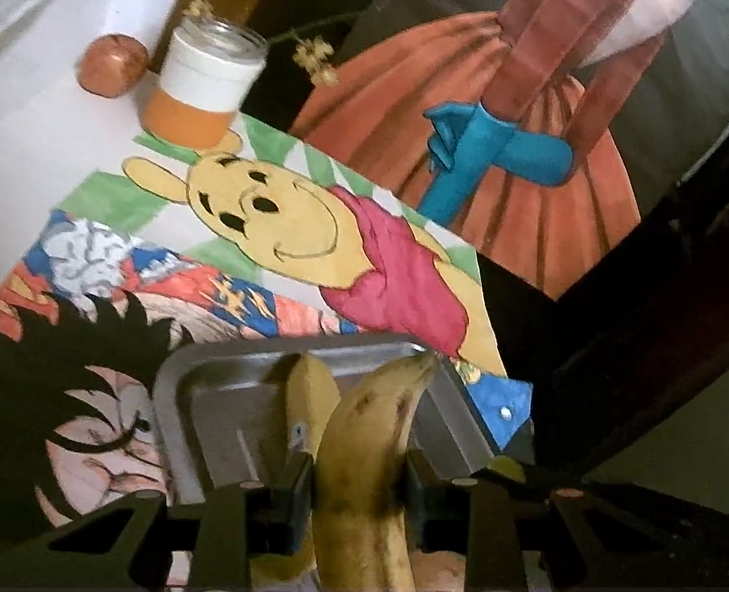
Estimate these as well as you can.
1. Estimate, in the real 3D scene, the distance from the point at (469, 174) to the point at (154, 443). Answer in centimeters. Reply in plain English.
About 66.1 centimetres, straight-line.
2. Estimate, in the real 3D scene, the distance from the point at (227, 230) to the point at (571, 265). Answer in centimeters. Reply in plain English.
About 70.9 centimetres, straight-line.
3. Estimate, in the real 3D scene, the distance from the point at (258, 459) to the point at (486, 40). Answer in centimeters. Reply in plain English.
About 63.5 centimetres, straight-line.
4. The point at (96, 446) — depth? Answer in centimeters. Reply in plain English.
It's about 18.3 centimetres away.
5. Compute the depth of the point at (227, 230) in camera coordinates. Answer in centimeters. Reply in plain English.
34.5 centimetres, roughly.
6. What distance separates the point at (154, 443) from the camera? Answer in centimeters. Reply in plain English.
It's about 20.2 centimetres away.
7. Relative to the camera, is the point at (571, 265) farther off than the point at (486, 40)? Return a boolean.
True
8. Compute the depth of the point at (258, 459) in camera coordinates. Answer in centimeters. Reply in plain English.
22.7 centimetres from the camera.
